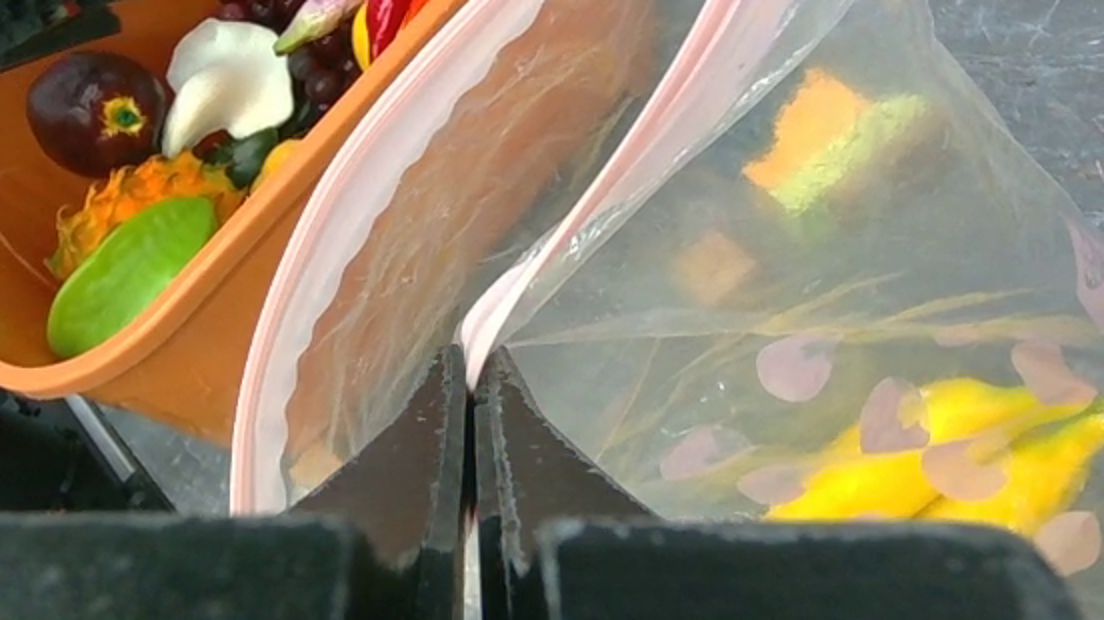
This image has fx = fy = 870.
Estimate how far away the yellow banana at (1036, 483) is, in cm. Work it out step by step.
Physical span ≈ 2.7 cm
Edges: (1012, 447), (1057, 513)
Span in pixels = √((1057 − 1012)² + (513 − 447)²) = 80 px
Distance = focal length × physical span ÷ span in pixels = 870 × 2.7 ÷ 80 = 29.4 cm
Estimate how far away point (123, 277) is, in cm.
39.5
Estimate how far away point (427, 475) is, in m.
0.09
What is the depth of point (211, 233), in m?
0.41
